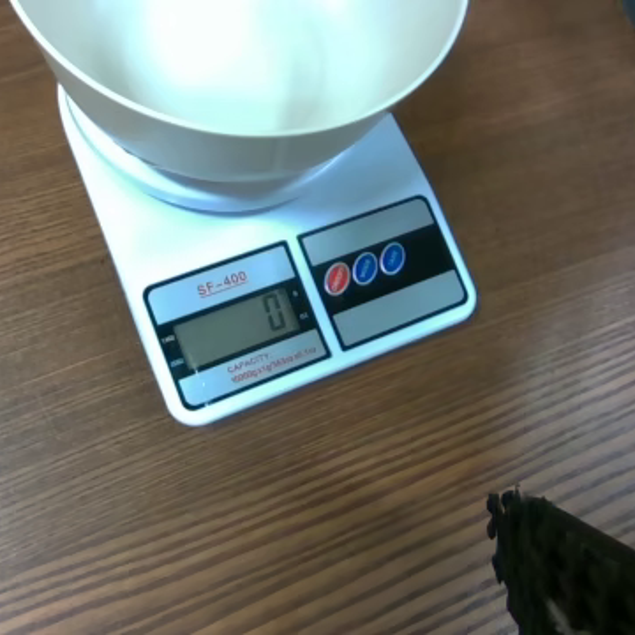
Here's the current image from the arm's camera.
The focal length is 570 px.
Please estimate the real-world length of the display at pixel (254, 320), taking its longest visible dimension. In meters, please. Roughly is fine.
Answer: Around 0.05 m.
